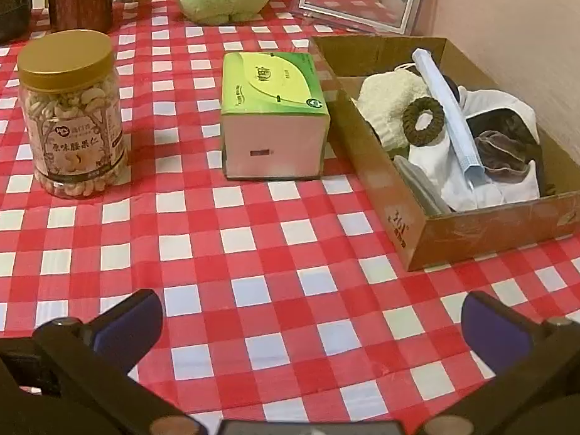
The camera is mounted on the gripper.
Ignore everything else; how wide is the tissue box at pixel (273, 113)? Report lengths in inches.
4 inches
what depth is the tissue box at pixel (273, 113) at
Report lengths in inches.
17 inches
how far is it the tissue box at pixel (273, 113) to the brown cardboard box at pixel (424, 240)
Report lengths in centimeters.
17 centimeters
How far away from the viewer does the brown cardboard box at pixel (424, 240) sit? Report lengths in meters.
0.38 meters
